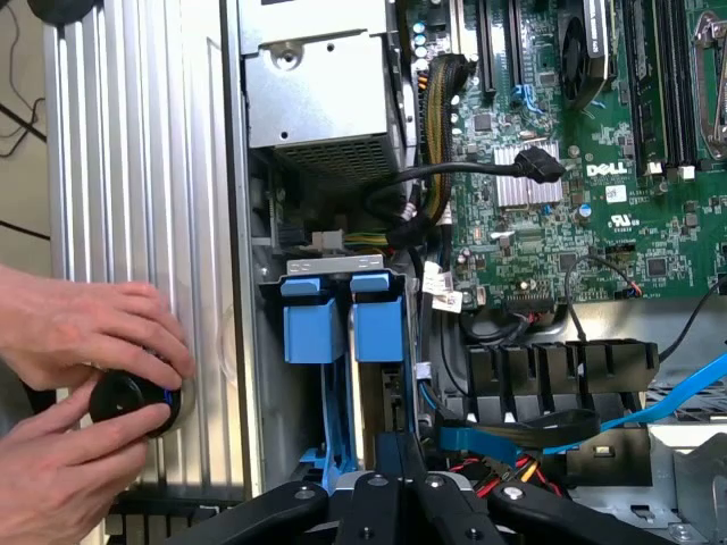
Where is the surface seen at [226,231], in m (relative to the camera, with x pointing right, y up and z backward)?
(-0.117, 0.040, -0.383)

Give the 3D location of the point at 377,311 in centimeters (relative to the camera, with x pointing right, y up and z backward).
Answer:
(0.7, -1.5, -19.8)

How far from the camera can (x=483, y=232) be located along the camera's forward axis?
0.325 metres

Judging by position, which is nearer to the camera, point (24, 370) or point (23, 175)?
point (24, 370)

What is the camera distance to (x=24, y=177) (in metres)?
1.350

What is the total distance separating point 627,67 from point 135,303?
40.0 cm

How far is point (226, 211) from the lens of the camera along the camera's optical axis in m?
0.383

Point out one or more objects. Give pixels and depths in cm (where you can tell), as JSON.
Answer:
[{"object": "ribbed silver outer panel", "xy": [136, 169], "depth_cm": 39.8}, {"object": "small black round knob", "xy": [130, 400], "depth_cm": 33.4}, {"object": "plug", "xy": [534, 165], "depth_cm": 24.8}, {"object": "flat blue ribbon cable", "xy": [670, 397]}, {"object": "green Dell motherboard", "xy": [615, 216], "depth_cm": 31.1}]

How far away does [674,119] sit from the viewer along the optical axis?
0.295 meters

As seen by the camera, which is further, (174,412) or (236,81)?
(174,412)

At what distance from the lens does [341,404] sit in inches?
9.08

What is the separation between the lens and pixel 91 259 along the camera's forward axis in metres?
0.401

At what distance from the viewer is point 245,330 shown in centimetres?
19.3

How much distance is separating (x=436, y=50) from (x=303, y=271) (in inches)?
8.88

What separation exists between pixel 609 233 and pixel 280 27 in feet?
0.827

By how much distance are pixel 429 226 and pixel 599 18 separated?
150 millimetres

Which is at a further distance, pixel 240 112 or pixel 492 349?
pixel 492 349

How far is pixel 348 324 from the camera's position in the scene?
22.1 centimetres
